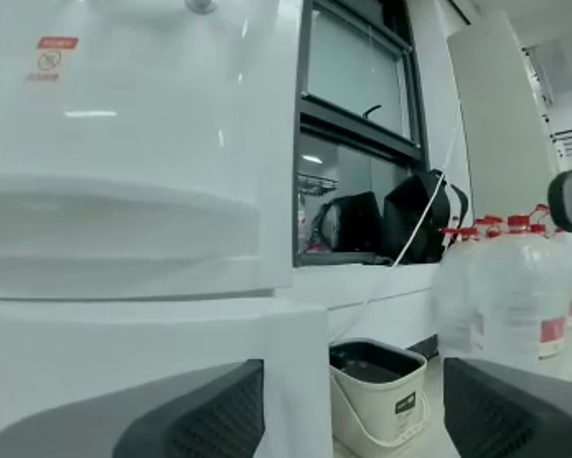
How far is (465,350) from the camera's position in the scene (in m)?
0.577

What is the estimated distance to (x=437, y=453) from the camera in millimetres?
329

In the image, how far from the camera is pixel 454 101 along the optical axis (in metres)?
1.150

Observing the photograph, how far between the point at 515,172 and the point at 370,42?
1.172 m

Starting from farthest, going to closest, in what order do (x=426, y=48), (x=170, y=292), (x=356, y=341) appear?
(x=426, y=48) > (x=356, y=341) > (x=170, y=292)

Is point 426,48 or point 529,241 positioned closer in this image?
point 529,241

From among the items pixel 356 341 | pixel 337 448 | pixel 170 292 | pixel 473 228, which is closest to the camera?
pixel 170 292

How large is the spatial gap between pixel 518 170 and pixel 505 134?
0.684 feet

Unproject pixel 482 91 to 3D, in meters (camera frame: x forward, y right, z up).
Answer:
(1.000, 1.014, 0.792)

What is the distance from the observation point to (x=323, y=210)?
1111 mm

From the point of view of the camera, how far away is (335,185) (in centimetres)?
115.5

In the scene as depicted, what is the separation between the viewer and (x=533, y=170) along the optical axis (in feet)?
2.553

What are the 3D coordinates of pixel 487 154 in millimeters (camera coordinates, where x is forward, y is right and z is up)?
(984, 996, 412)

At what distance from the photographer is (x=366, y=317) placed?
0.638 metres

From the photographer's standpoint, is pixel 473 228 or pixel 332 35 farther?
pixel 332 35

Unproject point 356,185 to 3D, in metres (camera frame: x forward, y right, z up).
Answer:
(1.226, 0.353, 0.228)

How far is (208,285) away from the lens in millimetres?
150

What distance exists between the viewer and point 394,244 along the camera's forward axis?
969mm

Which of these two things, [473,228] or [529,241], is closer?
[529,241]

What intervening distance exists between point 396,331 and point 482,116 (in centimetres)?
121.4

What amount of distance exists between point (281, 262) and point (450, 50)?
1814 mm

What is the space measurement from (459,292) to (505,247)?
0.761 feet

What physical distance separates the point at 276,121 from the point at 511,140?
132.7 cm
